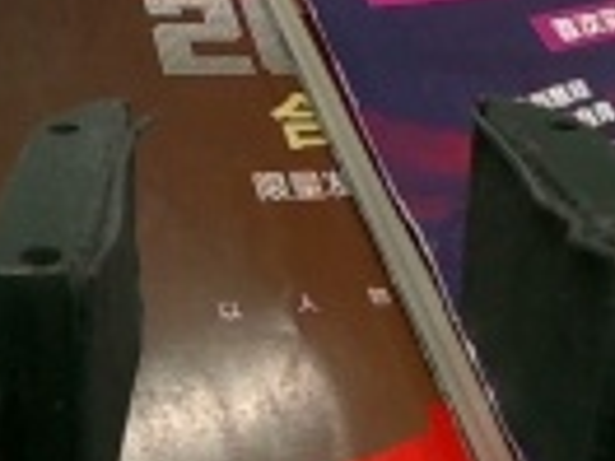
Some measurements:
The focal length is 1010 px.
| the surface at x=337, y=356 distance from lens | 16.1 cm |
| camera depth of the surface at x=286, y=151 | 18.3 cm |
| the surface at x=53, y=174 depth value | 8.7 cm |
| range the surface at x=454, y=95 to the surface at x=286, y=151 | 3.5 cm |
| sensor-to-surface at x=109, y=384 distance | 8.2 cm |
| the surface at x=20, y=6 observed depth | 18.5 cm |
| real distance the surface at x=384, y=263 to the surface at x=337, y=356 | 2.1 cm |
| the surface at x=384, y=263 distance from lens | 17.4 cm |
